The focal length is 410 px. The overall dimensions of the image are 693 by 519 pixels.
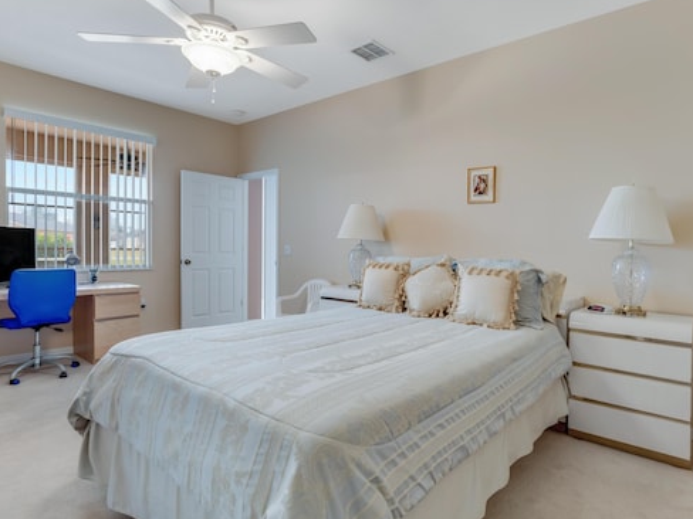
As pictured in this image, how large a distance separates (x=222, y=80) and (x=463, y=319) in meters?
3.28

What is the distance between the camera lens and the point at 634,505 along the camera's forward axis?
5.81ft

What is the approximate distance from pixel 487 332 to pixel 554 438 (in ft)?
2.88

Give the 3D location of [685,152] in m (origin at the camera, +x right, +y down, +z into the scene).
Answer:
(2.14, -0.68, 2.37)

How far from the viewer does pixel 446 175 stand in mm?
3547

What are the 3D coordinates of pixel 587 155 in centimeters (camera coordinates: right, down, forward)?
(172, -75, 276)

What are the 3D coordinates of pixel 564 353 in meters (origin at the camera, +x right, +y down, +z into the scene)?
(1.33, 0.58, 2.37)

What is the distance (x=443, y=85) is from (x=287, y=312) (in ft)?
9.35

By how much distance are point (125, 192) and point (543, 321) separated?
4.52 metres

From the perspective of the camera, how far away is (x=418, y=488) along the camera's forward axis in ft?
3.98

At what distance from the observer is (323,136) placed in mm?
4594

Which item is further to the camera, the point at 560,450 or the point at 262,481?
the point at 560,450

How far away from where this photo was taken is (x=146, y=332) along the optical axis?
4910 mm

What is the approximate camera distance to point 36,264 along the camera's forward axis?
4.20 m

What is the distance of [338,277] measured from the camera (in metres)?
4.47

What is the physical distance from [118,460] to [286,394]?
1.01 metres

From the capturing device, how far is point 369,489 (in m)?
1.07

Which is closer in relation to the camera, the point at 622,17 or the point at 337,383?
the point at 337,383

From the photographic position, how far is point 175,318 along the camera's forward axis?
523cm

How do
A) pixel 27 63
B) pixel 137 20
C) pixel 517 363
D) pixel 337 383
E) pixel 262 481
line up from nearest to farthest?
pixel 262 481, pixel 337 383, pixel 517 363, pixel 137 20, pixel 27 63

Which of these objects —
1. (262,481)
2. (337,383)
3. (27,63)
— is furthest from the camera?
(27,63)

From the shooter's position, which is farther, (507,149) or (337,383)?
(507,149)

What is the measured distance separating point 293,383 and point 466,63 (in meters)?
3.10
